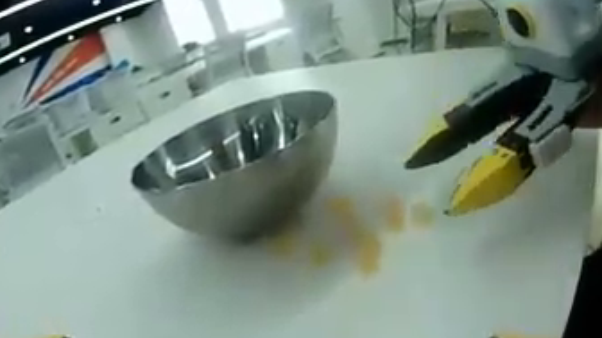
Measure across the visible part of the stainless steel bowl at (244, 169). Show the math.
Real size ≈ 14.9 cm
Edge pixels: (159, 213), (336, 125)
Size in the image = sqrt((336 - 159)^2 + (213 - 125)^2) = 198 px
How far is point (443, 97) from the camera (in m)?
0.500
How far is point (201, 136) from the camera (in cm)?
39.3
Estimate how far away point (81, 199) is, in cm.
66.6
